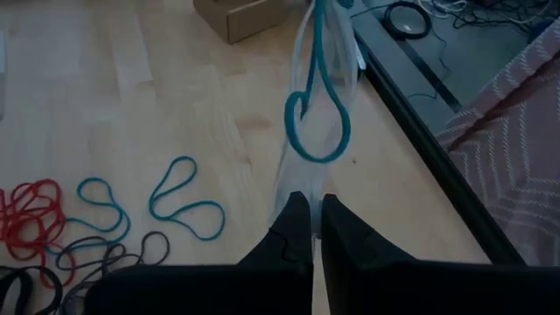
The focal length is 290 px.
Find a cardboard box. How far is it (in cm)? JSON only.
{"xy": [238, 17], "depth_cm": 40.3}
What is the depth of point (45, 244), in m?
0.272
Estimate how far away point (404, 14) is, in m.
1.695
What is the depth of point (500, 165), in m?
0.868
